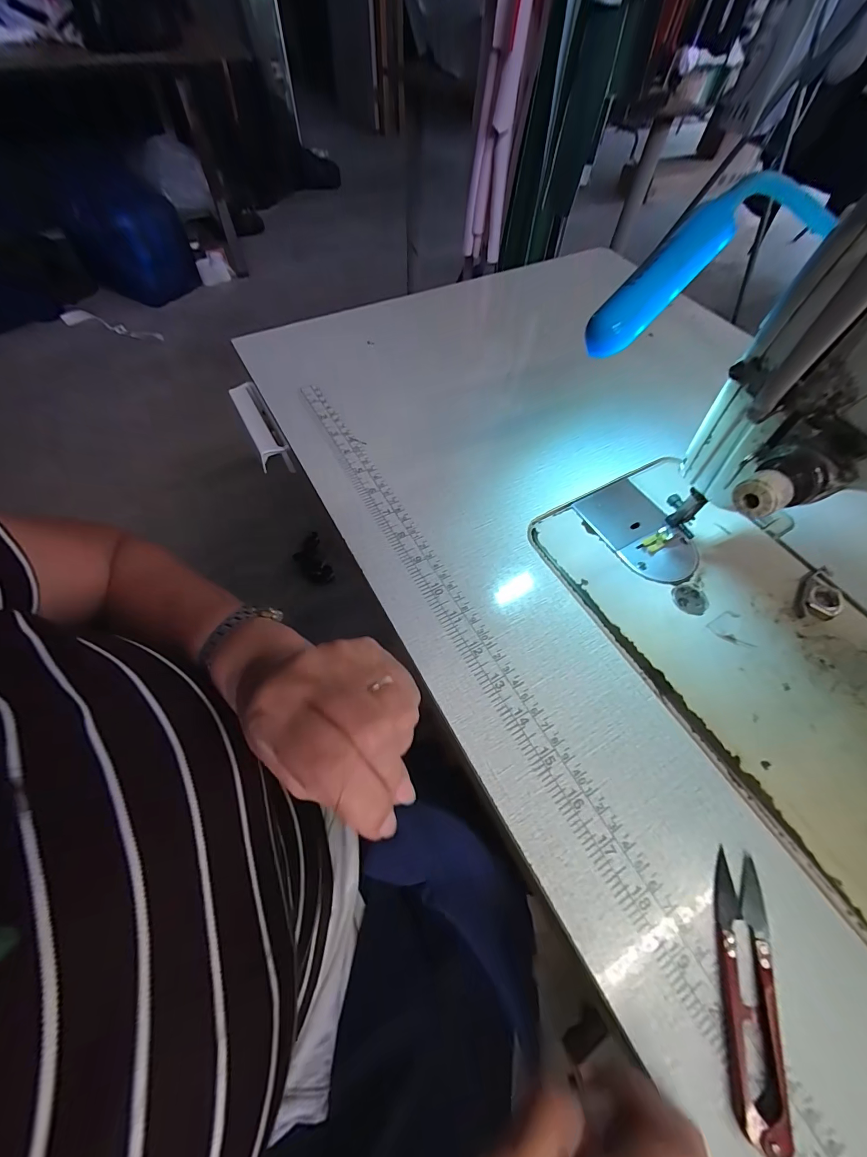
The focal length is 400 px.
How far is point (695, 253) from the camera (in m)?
0.18
